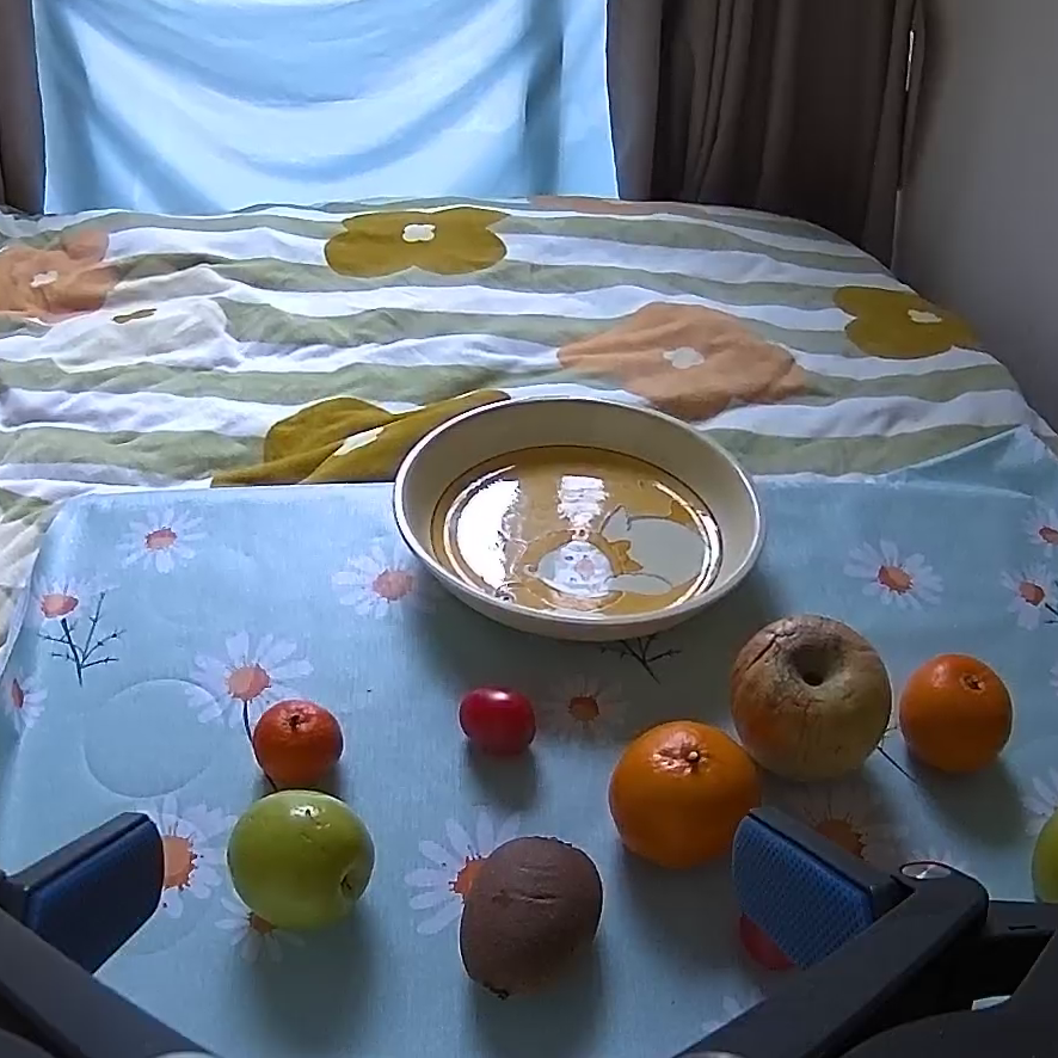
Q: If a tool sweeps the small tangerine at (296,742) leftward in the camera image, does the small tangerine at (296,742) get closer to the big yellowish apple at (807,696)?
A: no
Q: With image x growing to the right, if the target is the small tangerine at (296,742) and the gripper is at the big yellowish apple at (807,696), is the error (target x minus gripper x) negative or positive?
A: negative
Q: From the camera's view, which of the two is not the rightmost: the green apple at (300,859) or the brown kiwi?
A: the green apple
